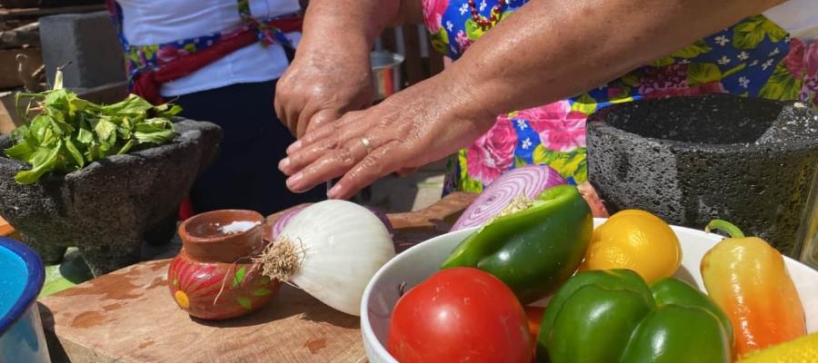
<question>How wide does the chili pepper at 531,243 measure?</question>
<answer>Best guess: 62 mm.</answer>
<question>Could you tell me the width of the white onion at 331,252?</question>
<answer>It's about 84 mm across.</answer>
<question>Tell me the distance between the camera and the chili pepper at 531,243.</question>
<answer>Maybe 649 mm.</answer>
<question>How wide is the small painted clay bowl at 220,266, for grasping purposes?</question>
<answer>Maybe 87 mm.</answer>
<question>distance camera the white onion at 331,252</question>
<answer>It's about 782 mm away.</answer>
